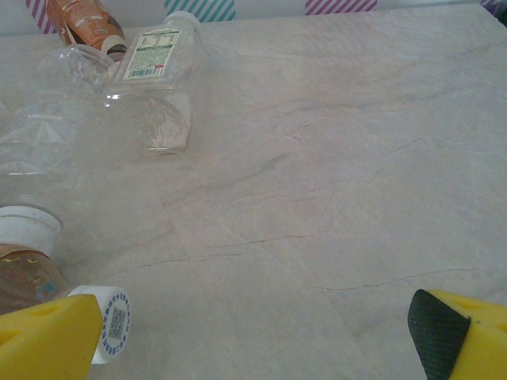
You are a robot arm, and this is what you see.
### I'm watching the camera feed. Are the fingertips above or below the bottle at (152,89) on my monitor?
In the frame, the fingertips are below the bottle at (152,89).

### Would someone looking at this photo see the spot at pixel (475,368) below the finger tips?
Yes.

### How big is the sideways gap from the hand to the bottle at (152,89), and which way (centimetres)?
From here, 6.3cm to the left.

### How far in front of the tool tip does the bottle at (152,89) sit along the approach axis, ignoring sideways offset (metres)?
The bottle at (152,89): 0.135m.

